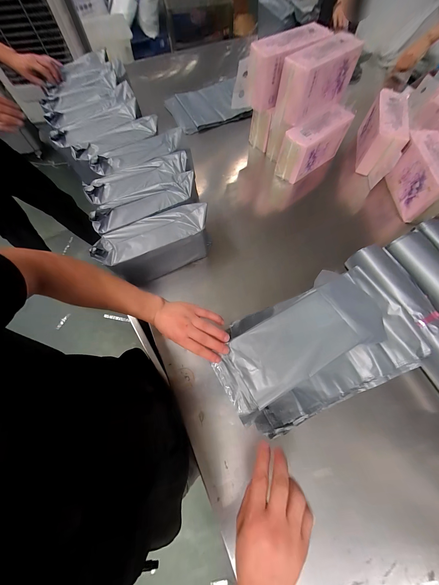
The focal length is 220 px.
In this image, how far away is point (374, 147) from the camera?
0.705 metres

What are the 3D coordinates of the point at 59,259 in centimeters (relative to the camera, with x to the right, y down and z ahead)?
(-26.2, -5.4, 35.6)

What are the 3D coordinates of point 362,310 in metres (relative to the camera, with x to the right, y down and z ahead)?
(0.274, 0.034, 0.416)

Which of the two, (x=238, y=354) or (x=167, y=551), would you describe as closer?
(x=238, y=354)

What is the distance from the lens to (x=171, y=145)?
1.949ft

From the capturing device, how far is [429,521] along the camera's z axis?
63.1 cm

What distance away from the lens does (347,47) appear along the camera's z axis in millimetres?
637

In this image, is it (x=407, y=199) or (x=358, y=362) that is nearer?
(x=358, y=362)

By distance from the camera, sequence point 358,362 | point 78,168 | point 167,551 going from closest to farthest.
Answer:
point 358,362 < point 78,168 < point 167,551

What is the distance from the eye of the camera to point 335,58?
2.030ft

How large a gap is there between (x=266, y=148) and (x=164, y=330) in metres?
0.755

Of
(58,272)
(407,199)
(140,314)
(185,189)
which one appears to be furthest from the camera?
(407,199)

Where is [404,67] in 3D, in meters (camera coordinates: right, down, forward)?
(1.036, -1.258, 1.216)

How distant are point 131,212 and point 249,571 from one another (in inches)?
24.87

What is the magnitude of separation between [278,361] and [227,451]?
0.715 feet

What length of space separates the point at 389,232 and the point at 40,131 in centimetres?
218.5

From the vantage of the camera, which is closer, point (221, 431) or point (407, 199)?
point (221, 431)

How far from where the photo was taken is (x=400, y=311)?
49.2cm

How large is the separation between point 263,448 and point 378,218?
84.9cm

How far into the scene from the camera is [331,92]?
700 mm

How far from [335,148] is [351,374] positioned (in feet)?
2.495

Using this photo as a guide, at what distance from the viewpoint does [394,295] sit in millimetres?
518

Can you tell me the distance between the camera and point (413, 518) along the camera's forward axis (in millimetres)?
656
